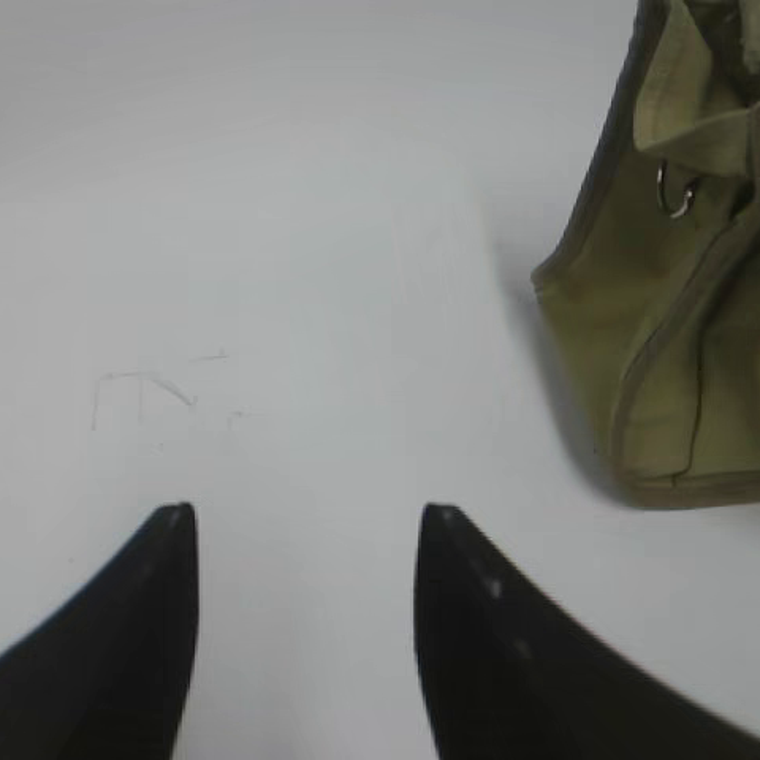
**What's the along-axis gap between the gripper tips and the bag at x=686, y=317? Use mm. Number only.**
206

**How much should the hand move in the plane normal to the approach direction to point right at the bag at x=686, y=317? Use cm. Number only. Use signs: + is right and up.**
+15.8, -2.5

